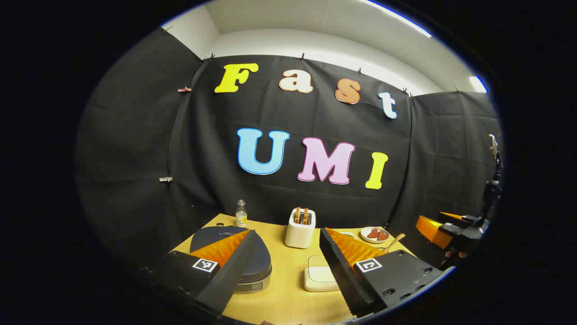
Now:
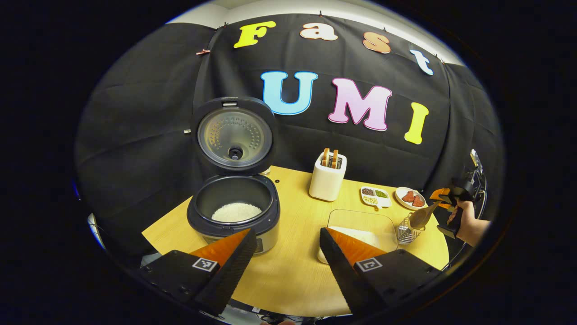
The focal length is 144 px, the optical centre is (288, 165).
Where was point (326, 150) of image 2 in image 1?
[297, 210]
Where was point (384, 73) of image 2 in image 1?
[349, 127]
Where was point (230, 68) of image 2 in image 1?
[208, 116]
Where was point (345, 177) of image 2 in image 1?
[315, 228]
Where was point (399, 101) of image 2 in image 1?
[361, 153]
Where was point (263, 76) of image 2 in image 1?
[239, 132]
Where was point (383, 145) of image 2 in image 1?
[346, 195]
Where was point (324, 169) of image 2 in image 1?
[297, 226]
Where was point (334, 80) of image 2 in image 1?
[304, 140]
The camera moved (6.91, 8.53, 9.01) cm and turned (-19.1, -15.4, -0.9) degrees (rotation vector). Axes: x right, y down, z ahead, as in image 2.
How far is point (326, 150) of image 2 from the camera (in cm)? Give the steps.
In image 1: (297, 210)
Lens distortion: too large to triangulate
Depth by eye ≈ 59.1 cm
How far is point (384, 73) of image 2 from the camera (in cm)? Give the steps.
In image 1: (349, 127)
Lens distortion: too large to triangulate
Depth by eye ≈ 52.1 cm
